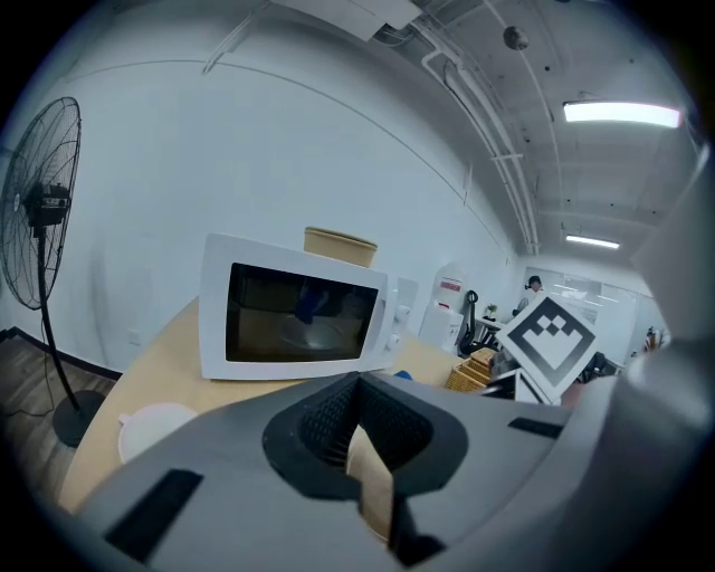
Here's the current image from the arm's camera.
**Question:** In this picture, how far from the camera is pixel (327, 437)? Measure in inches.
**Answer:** 2.8 inches

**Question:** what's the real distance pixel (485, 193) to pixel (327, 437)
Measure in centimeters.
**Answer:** 311.4 centimeters

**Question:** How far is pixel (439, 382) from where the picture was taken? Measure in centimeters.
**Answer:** 41.8 centimeters

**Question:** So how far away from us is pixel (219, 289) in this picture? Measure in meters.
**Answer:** 0.208 meters

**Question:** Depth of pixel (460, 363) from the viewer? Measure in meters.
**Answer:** 0.368 meters

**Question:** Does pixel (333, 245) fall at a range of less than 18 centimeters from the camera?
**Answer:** no

